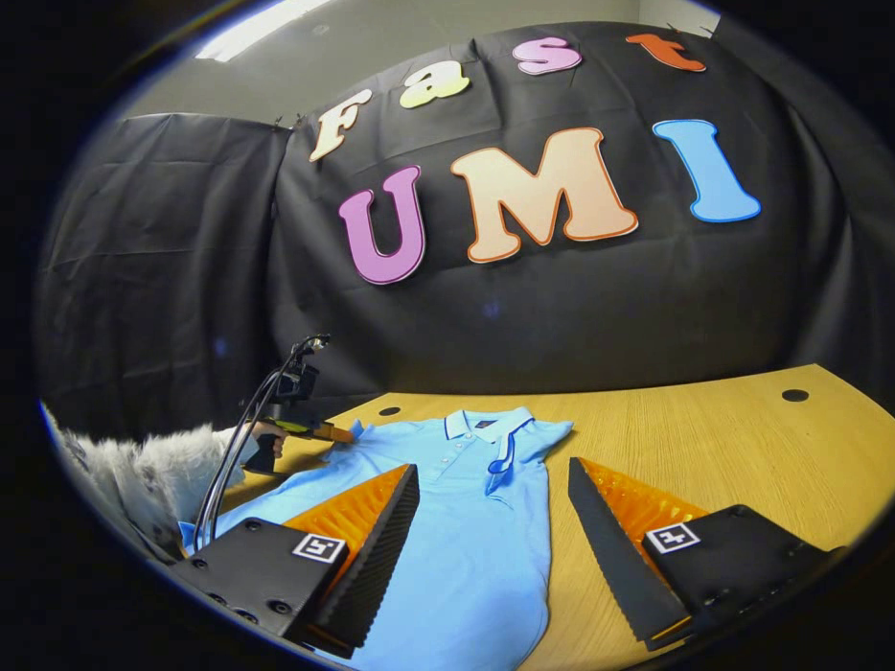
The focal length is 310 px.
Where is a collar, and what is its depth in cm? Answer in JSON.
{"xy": [510, 420], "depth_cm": 54.4}
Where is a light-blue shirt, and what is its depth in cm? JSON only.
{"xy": [488, 487], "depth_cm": 32.2}
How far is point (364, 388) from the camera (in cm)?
84.7
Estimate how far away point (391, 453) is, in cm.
45.9
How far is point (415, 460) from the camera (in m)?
0.43
